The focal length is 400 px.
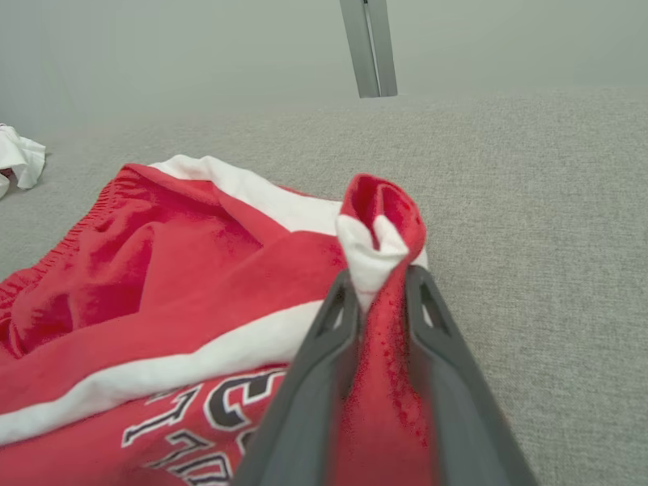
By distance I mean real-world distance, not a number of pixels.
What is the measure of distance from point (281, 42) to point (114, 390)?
72.2cm

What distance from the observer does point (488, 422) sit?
0.059 metres

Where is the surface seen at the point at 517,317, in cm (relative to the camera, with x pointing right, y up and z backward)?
(8.5, -3.3, -16.5)

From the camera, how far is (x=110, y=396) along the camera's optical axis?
5.16 inches

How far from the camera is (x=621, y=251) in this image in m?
0.176

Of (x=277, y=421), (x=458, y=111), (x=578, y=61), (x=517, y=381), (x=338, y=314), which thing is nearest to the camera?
(x=277, y=421)

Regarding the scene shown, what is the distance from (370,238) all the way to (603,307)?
4.87 inches

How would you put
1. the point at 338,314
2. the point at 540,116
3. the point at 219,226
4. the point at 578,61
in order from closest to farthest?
the point at 338,314
the point at 219,226
the point at 540,116
the point at 578,61

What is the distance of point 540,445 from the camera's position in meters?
0.130

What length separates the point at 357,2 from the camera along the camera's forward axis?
64.1cm

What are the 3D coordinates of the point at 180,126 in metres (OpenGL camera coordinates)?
(-0.153, 0.125, -0.447)

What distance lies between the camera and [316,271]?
125mm

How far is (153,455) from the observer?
0.385 ft

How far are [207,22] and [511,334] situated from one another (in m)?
0.787

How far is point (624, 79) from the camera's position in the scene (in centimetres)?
57.3

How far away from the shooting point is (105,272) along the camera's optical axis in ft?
0.665

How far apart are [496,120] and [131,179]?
10.46 inches

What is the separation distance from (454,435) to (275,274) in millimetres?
82

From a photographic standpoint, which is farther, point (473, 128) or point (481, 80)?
point (481, 80)

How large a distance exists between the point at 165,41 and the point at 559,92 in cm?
73.9

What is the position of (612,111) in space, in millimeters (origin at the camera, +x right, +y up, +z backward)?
(217, 100, -276)

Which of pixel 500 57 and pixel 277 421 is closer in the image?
pixel 277 421

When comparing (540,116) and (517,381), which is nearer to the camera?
(517,381)
